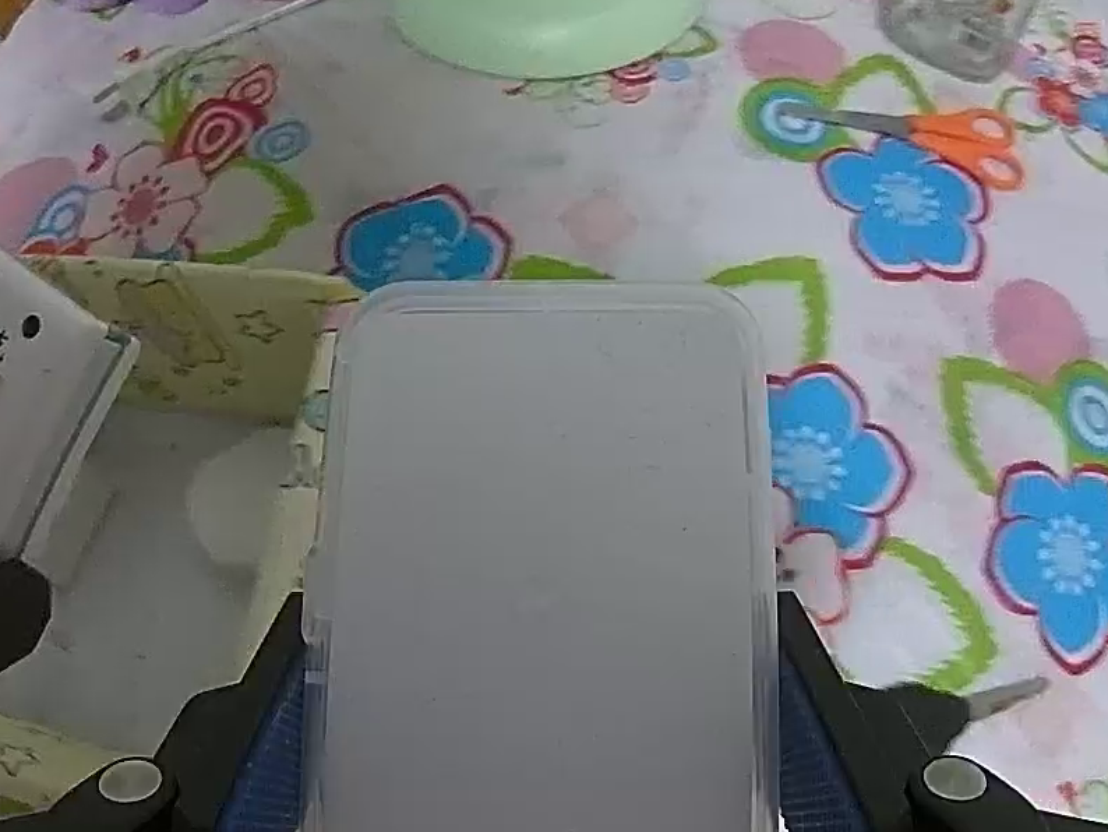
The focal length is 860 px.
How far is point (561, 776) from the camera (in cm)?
9.1
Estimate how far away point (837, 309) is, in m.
0.337
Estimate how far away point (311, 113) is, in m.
0.398
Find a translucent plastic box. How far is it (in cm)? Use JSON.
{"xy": [544, 532], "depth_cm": 9.8}
